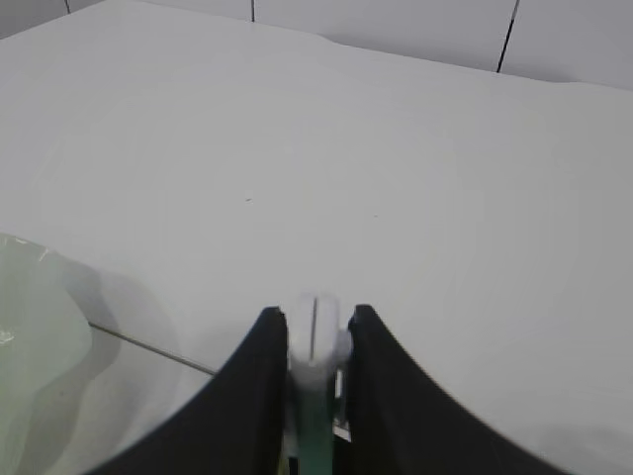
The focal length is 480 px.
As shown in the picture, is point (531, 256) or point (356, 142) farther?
point (356, 142)

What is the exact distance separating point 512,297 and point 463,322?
0.162 ft

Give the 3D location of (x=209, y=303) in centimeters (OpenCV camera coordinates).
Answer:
(-8.0, 6.1, 35.4)

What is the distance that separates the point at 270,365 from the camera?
88mm

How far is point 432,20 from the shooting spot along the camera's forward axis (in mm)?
720

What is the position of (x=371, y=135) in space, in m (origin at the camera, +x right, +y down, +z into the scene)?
(0.060, -0.095, 0.551)

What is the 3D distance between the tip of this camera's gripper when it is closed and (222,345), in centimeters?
22.2

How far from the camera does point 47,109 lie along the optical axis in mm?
571

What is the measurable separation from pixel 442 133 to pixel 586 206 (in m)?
0.17

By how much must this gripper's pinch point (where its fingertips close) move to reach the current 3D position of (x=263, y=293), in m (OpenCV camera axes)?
(-0.040, 0.030, 0.241)

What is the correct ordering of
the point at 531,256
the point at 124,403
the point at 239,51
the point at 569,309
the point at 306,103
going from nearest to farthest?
the point at 124,403
the point at 569,309
the point at 531,256
the point at 306,103
the point at 239,51

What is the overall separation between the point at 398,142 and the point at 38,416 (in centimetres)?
41.4

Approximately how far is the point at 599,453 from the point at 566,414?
2.6 cm

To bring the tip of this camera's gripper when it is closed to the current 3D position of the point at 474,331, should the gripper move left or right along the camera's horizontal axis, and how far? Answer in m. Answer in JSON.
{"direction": "right", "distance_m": 0.110}

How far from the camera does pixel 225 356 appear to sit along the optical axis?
31.9cm

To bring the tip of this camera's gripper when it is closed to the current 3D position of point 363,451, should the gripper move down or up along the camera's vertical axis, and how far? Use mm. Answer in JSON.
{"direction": "down", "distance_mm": 19}

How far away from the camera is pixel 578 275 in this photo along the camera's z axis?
38.7 centimetres

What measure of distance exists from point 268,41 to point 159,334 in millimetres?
568

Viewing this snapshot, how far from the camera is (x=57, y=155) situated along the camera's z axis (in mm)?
496

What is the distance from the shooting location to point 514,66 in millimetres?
715

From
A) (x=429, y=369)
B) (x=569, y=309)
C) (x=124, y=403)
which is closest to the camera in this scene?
(x=124, y=403)

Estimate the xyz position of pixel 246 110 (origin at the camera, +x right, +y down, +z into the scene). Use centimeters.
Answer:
(-8.7, -13.1, 58.8)

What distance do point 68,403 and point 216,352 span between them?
8.9cm

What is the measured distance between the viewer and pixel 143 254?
1.281 feet

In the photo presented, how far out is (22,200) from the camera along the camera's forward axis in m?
0.44

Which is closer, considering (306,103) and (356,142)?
(356,142)

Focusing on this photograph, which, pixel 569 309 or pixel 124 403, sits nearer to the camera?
pixel 124 403
